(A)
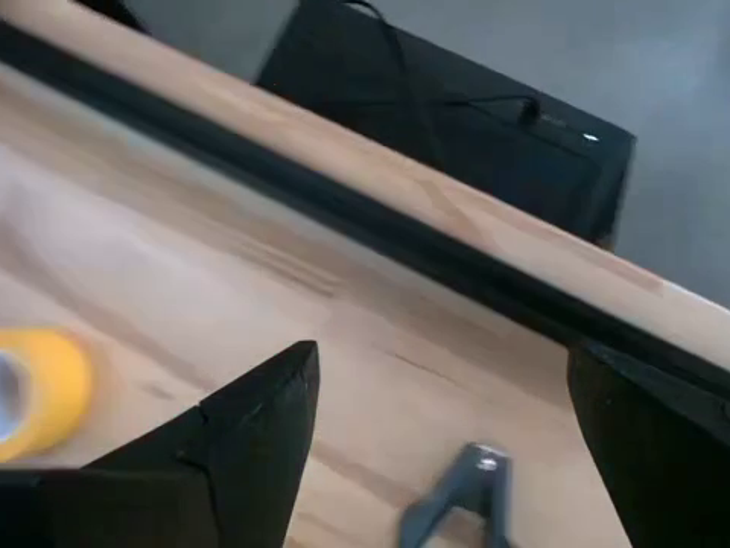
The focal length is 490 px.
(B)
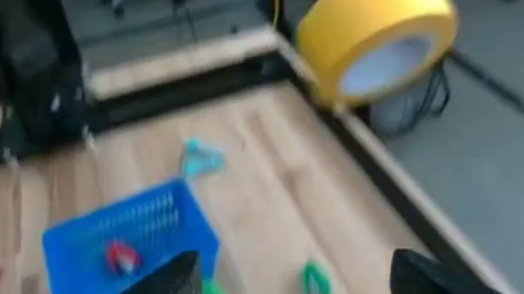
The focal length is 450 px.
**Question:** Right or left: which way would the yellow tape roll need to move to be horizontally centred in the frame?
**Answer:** Left.

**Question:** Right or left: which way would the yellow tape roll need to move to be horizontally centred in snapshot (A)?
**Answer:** Right.

